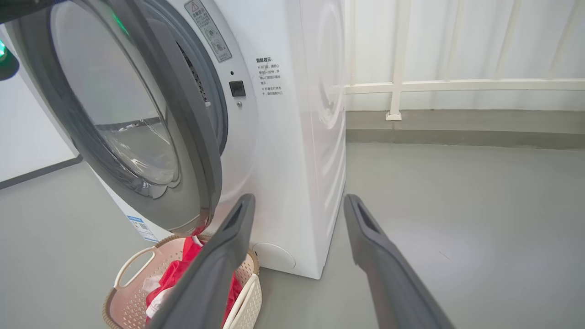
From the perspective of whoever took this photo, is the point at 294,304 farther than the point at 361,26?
No

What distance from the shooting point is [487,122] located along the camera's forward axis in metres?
1.03

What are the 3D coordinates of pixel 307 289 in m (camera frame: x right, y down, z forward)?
(0.043, 0.277, 0.575)

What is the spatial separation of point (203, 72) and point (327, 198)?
1.250ft

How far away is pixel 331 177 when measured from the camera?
59.3cm

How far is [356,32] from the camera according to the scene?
1118 millimetres

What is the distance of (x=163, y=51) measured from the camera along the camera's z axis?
0.669 ft

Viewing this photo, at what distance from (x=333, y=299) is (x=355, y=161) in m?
0.68

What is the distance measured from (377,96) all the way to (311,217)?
1.09 m

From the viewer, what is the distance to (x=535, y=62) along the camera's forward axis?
0.94 m

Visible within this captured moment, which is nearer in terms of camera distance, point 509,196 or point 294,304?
point 294,304

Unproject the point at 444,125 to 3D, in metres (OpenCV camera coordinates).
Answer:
(0.747, -0.279, 1.067)

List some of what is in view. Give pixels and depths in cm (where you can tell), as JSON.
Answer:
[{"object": "basket", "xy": [133, 267]}, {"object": "machine", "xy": [292, 136], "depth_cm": 34.5}, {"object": "white railing", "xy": [457, 84], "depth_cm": 104.8}, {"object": "door", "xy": [201, 150], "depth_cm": 26.0}]

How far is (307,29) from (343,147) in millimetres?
507

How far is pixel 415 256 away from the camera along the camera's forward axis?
0.61 meters

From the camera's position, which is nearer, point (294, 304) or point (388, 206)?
point (294, 304)

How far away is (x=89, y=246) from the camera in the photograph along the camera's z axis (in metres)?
0.84

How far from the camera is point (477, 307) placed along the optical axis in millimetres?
479
